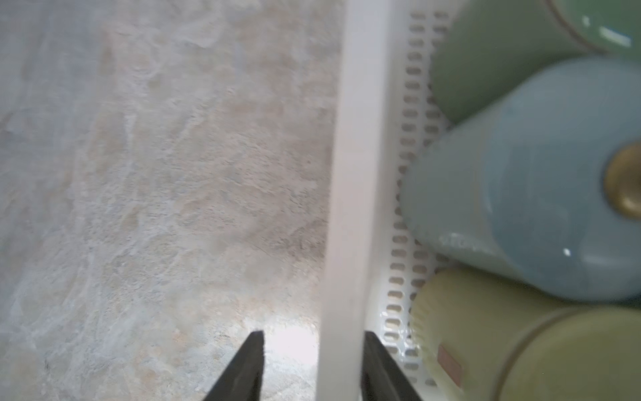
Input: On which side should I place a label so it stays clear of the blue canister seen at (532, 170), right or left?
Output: left
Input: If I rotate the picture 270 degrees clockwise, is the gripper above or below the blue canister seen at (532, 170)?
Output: below
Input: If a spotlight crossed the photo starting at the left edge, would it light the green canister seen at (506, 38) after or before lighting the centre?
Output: after
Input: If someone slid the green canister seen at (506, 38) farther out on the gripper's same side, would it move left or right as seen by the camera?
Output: right
